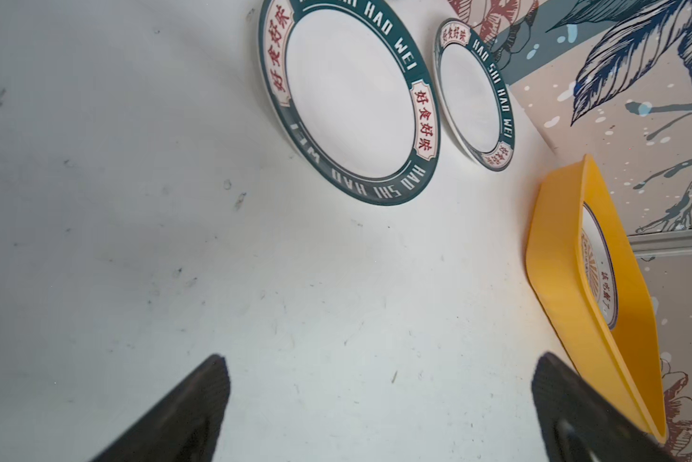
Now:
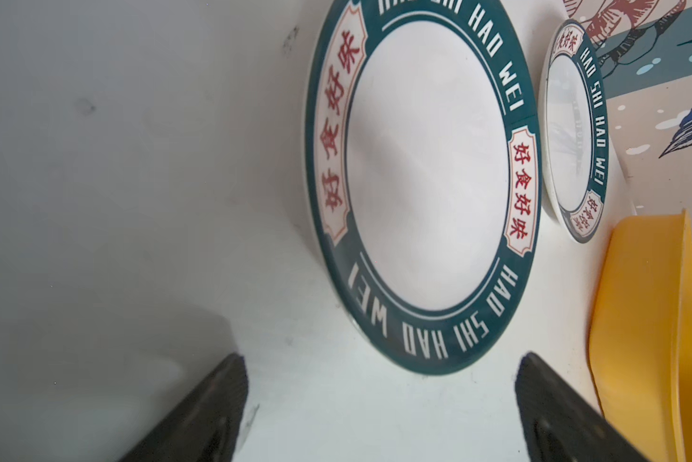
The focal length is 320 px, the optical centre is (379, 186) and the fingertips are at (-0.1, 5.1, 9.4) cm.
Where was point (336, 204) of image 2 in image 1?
[281, 89]
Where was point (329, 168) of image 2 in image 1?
[275, 70]
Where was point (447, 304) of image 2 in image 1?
[369, 176]
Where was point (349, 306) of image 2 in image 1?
[291, 136]
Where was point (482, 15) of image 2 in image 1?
[373, 8]
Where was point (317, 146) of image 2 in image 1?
[266, 56]
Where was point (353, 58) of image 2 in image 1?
[285, 21]
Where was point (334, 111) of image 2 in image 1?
[276, 43]
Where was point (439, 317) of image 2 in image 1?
[362, 179]
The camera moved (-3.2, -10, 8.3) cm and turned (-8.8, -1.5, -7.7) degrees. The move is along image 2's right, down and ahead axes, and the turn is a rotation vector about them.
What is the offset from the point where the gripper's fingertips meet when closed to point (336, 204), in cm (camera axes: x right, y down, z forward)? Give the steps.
Same point in image 1: (281, 89)
Lens distortion: small, but non-square pixels can throw off triangulation
Estimated depth ≈ 10.9 cm
Right of the camera = (x - centre x) · depth / focal length = (336 - 379) · 10.9 / 320 = -1.5 cm
Down from the camera = (y - centre y) · depth / focal length = (204 - 186) · 10.9 / 320 = 0.6 cm
From the fingertips = (right, down, depth) - fingertips = (-1.5, 0.6, 10.9) - (-0.1, 5.1, 9.4) = (-1.4, -4.5, 1.5) cm
Between the fingers? no
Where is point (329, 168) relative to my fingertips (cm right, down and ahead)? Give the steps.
Same point in image 1: (275, 70)
Lens distortion: small, but non-square pixels can throw off triangulation
Estimated depth ≈ 10.7 cm
Right of the camera = (x - centre x) · depth / focal length = (329 - 379) · 10.7 / 320 = -1.7 cm
Down from the camera = (y - centre y) · depth / focal length = (168 - 186) · 10.7 / 320 = -0.6 cm
From the fingertips = (right, down, depth) - fingertips = (-1.7, -0.6, 10.7) - (-0.1, 5.1, 9.4) = (-1.6, -5.7, 1.3) cm
Between the fingers? no
